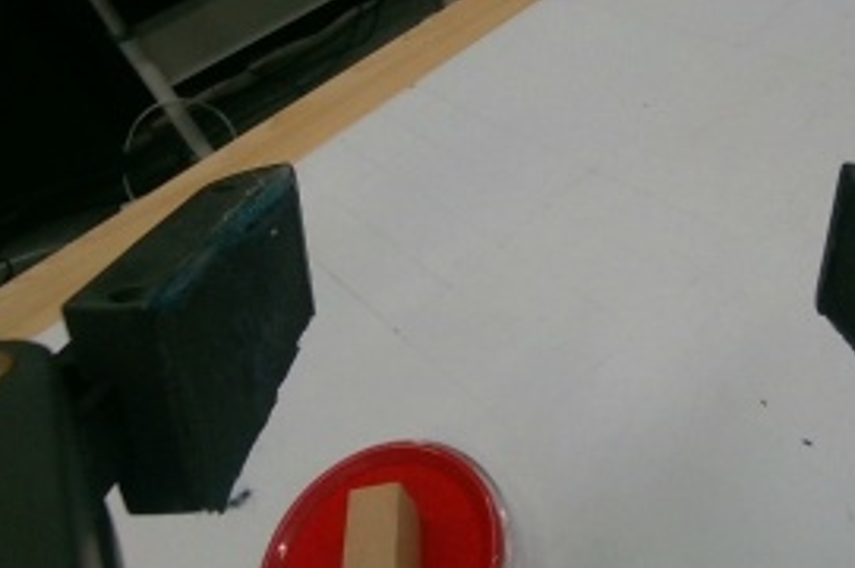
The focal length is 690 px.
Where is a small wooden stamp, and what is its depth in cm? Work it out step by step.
Pixel: (380, 550)
Edge pixels: (342, 555), (418, 555)
Size in pixels = 418 - 342 = 76 px
Real size ≈ 2.1 cm
Distance from the camera = focal length * real size / size in pixels = 690 * 2.1 / 76 = 19.1 cm
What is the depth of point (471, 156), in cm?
35.7
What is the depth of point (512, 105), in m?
0.380
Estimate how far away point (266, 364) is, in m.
0.090
